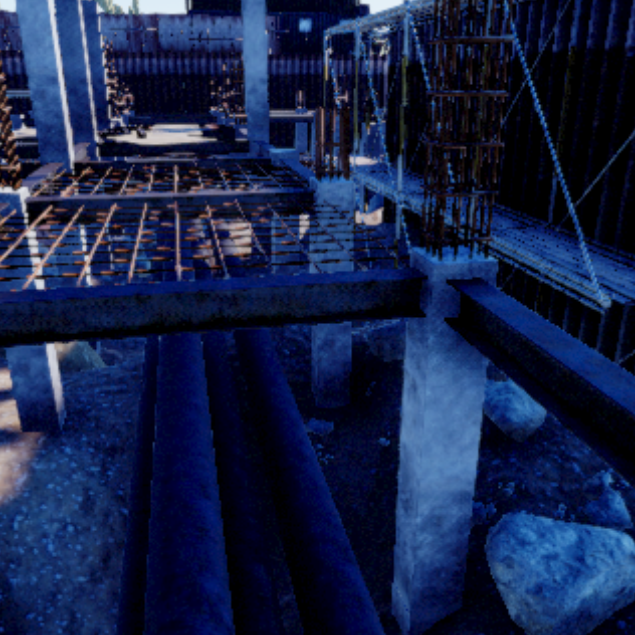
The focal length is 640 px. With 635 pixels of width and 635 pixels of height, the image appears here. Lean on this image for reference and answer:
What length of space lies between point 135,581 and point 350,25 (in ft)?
56.6

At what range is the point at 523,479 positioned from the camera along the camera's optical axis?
8646 millimetres

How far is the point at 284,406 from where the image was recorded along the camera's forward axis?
913cm

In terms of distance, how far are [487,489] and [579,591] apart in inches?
110

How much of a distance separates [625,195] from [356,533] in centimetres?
650

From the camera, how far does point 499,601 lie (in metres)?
6.85

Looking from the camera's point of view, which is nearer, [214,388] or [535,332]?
[535,332]

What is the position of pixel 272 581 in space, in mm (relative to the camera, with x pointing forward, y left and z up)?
(6104, 433, -2550)

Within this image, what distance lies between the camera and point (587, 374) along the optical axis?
3827 mm

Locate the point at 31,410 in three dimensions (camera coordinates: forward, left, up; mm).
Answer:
(10505, 4688, -1540)

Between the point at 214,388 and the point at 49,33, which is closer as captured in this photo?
the point at 214,388

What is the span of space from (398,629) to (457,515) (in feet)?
5.98

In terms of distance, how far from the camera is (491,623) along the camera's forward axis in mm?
6586

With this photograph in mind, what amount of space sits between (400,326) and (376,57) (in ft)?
119

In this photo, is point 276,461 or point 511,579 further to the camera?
point 276,461

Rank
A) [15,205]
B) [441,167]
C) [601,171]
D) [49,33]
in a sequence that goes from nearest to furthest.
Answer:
[441,167], [15,205], [601,171], [49,33]

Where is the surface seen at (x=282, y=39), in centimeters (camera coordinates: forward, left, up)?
(4407, 235, 1869)

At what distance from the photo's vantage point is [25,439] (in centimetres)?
1038

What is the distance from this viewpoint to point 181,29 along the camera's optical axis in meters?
42.6

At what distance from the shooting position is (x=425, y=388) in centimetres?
605

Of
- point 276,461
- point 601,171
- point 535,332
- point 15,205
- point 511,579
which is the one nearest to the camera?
point 535,332

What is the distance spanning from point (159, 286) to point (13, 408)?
770cm

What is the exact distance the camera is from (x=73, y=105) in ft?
59.8
